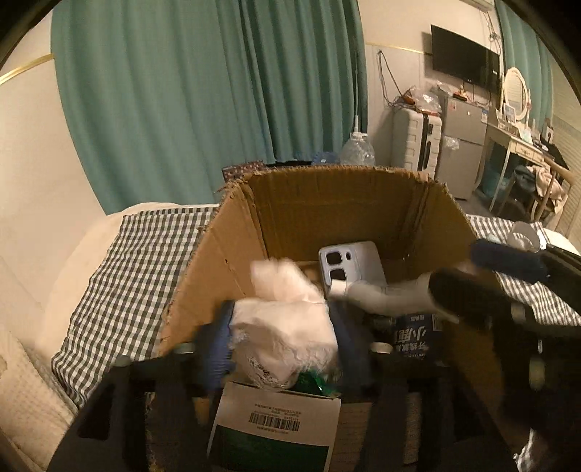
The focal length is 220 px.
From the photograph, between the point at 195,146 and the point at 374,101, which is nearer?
the point at 195,146

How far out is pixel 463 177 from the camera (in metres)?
1.151

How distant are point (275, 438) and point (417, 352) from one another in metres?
0.124

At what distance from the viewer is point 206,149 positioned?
3.493 feet

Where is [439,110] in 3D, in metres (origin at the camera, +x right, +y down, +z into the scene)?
(1.006, -0.881, 0.949)

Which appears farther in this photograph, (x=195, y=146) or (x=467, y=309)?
(x=195, y=146)

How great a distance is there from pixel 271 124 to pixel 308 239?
5.590 feet

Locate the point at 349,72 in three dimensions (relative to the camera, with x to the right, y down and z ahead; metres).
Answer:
(0.500, -1.303, 1.219)

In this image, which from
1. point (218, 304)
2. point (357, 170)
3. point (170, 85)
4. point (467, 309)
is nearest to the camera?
point (467, 309)

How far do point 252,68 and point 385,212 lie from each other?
1735 mm

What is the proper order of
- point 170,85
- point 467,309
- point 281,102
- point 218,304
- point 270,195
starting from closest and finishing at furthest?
point 467,309 < point 218,304 < point 270,195 < point 170,85 < point 281,102

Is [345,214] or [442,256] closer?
[442,256]

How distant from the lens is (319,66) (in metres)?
1.256

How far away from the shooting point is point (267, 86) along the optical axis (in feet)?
4.613

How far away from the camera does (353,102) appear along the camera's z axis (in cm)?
138.4

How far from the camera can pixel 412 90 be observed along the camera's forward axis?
1.035m

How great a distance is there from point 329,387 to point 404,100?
1.739m

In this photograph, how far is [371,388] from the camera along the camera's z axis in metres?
0.058

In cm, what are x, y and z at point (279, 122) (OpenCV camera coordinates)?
(-2.0, -102.1, 161.7)

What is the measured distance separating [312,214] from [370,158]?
3.943 ft

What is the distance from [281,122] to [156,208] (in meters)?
1.521

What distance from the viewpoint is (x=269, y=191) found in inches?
8.72

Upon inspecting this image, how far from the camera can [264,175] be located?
0.209 m
